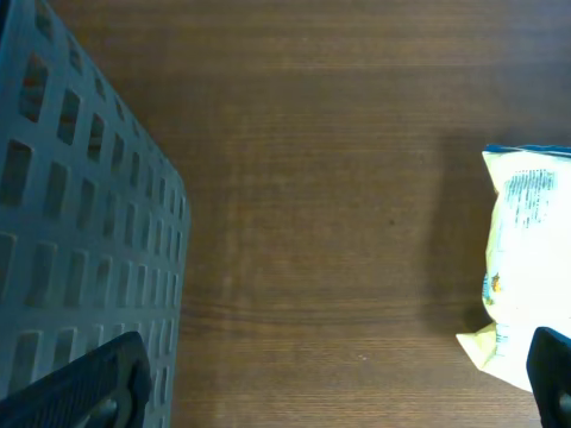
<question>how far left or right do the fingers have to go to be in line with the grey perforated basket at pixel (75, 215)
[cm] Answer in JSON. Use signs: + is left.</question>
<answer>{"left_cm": 12.7}</answer>
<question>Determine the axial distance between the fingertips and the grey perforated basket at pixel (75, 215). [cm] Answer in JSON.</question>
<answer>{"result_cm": 9.5}</answer>
